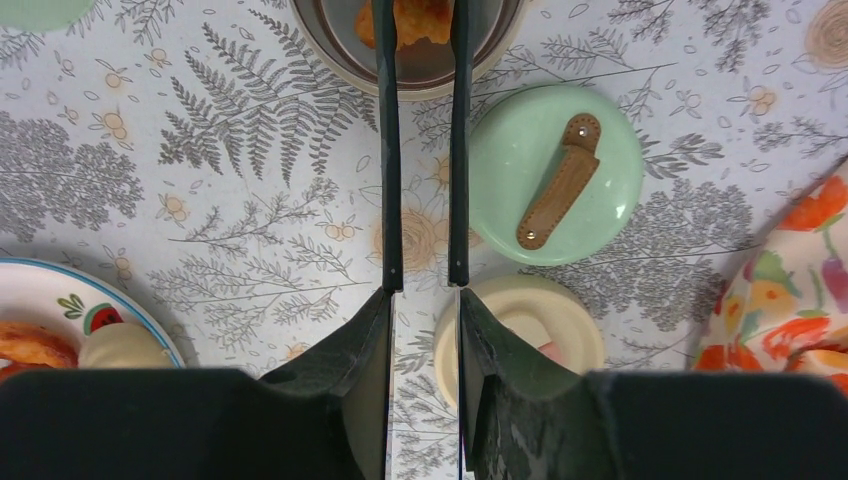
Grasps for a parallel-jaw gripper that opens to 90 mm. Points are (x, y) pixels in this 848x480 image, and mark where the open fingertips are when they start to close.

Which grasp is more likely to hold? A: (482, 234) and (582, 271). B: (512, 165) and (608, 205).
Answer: B

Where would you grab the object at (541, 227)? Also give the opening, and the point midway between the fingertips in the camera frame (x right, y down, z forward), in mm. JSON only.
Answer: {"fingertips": [[517, 174], [598, 205]], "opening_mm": 50, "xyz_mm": [74, -31, 246]}

